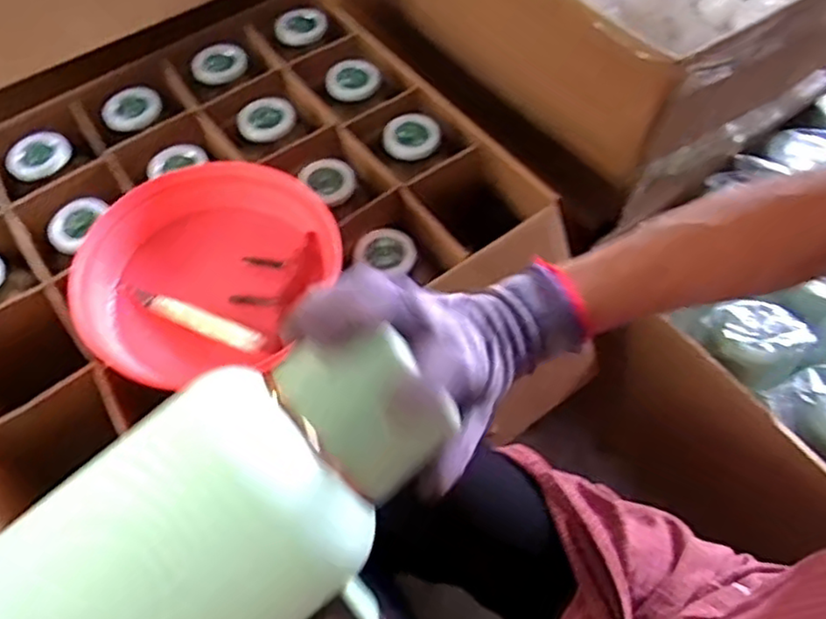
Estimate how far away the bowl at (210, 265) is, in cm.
61.1
